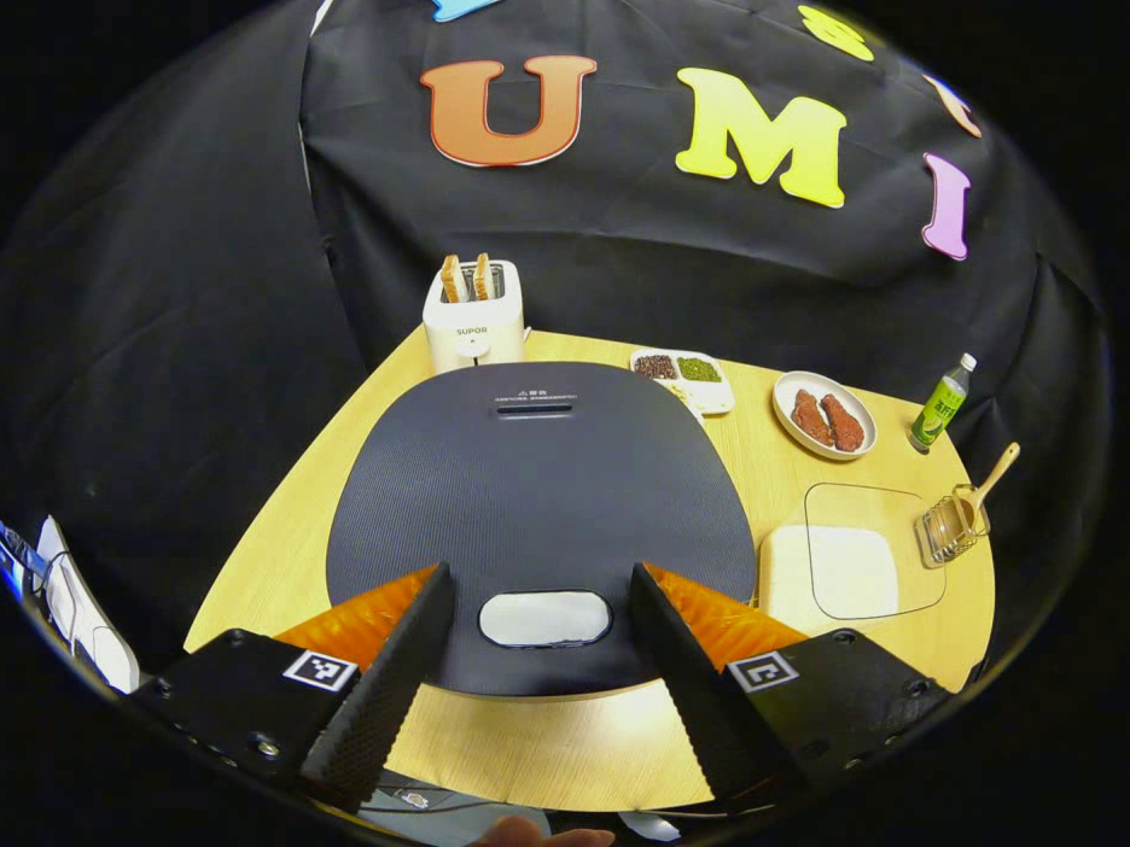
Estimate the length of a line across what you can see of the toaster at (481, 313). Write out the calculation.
True span ≈ 11.8 cm
Opposite edges: (422, 322), (522, 308)
Span in the image = √((522 - 422)² + (322 - 308)²) = 101 px
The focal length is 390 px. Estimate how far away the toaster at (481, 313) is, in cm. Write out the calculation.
Distance = focal length × true span / span in the image = 390 × 11.8 / 101 = 45.6 cm
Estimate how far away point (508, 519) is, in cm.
18.3
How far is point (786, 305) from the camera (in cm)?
63.3
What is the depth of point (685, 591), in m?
0.124
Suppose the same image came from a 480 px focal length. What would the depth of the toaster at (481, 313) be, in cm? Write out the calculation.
Distance = focal length × true span / span in the image = 480 × 11.8 / 101 = 56.1 cm
